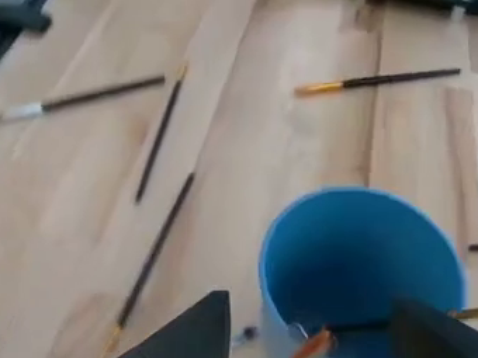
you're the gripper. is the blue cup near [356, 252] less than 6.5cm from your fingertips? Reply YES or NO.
NO
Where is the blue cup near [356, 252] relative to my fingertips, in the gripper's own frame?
Right 3.1cm; down 2.6cm; forward 11.8cm
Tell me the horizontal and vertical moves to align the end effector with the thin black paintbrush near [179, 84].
Left 9.5cm; up 5.0cm
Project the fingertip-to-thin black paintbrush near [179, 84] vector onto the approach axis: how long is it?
33.3cm
